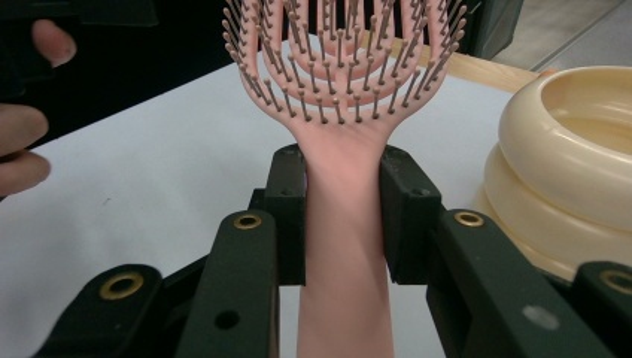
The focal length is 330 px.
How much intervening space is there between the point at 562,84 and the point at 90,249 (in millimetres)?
330

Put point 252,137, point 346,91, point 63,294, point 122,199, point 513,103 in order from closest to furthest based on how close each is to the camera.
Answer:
point 346,91 → point 513,103 → point 63,294 → point 122,199 → point 252,137

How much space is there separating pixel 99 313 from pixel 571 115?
0.787ft

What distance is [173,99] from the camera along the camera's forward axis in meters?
0.406

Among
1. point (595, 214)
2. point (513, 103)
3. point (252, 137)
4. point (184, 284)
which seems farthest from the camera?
point (252, 137)

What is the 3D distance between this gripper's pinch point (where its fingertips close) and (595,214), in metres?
0.109

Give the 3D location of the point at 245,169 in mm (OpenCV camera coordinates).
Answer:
(-64, -9, 294)

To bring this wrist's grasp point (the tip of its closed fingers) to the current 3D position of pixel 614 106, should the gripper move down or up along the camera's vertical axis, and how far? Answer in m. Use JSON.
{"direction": "up", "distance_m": 0.046}

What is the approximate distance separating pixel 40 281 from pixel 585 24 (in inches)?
114.33

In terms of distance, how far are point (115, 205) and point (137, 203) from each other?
0.065ft

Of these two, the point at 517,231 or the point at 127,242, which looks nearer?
the point at 517,231

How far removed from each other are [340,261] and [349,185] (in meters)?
0.019

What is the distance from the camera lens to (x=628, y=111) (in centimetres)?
17.4

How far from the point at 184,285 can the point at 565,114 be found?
223 millimetres

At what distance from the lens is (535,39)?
2.023 meters

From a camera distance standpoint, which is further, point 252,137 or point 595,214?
point 252,137

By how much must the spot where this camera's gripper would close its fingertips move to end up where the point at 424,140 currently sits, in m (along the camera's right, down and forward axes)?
(0.091, -0.041, 0.185)

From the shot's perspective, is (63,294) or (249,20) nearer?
(249,20)

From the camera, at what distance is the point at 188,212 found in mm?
263

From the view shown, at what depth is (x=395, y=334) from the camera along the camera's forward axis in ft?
0.587

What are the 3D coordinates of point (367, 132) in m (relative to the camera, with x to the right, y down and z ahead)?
(0.014, -0.013, 0.087)

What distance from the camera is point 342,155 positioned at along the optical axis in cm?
8.4

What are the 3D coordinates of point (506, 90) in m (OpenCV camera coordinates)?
(0.224, -0.104, 0.378)

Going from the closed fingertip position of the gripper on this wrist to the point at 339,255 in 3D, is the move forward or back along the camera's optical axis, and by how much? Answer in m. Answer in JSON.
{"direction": "back", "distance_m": 0.032}

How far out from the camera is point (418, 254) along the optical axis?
0.076 meters

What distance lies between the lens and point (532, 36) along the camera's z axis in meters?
2.062

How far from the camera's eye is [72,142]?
1.163 ft
